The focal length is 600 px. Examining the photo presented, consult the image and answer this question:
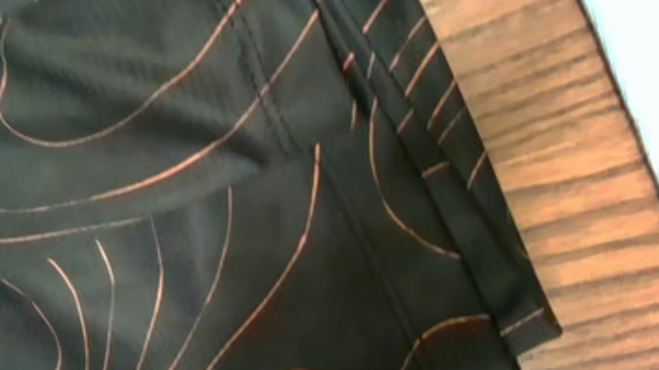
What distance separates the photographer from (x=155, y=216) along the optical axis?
0.498ft

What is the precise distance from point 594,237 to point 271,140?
80 millimetres

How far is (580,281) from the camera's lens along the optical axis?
153mm

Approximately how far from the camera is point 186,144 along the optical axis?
0.142m

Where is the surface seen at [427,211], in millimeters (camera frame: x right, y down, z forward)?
(23, 6, 146)

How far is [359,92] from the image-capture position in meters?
0.142

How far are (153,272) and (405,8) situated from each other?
9.0 cm

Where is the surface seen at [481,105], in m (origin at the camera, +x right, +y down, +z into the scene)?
(0.035, -0.019, 0.146)

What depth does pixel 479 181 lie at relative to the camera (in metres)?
0.145

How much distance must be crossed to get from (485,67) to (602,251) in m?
0.052

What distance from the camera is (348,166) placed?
0.145 meters

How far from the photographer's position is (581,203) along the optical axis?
14.9 cm

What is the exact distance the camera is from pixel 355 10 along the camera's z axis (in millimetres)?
139

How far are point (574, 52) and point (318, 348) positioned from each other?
0.093 meters

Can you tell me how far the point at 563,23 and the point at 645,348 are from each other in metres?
0.081

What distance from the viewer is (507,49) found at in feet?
0.472

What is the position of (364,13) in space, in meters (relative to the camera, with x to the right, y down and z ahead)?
(0.008, -0.039, 0.139)

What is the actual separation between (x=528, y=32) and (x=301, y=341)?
3.59 inches
